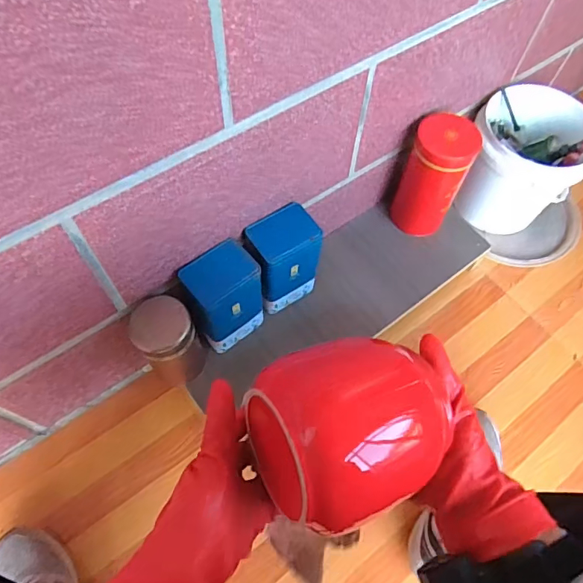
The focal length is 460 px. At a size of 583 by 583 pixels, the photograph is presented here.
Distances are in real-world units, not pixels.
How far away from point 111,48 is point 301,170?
332 millimetres

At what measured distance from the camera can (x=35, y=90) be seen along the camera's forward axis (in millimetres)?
349

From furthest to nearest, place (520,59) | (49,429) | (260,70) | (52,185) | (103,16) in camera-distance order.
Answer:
(520,59)
(49,429)
(260,70)
(52,185)
(103,16)

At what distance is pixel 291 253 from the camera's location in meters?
0.68

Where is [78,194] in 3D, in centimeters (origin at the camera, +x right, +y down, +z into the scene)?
(-20.3, -9.2, 44.2)

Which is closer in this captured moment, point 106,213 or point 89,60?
point 89,60

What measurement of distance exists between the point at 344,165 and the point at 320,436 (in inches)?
20.68

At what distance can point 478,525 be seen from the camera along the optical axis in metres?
0.32

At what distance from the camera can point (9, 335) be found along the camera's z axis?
1.764ft

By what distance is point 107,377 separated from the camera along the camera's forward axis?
745 millimetres

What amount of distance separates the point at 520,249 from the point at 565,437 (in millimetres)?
391

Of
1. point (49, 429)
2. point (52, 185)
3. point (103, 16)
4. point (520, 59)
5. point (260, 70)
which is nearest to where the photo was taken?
point (103, 16)

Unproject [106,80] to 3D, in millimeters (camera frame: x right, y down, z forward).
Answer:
(-150, -171, 377)

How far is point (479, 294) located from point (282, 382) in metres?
0.72

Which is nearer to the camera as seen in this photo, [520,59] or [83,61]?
[83,61]

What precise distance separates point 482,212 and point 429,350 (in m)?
0.70

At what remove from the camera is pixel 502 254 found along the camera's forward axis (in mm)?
980

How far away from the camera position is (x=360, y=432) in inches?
11.68

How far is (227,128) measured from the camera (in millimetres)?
503

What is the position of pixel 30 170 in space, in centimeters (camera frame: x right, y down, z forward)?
(-22.2, -10.3, 39.3)

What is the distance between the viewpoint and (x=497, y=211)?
0.93 m

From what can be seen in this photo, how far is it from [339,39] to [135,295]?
403 millimetres

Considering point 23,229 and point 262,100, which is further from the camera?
point 262,100
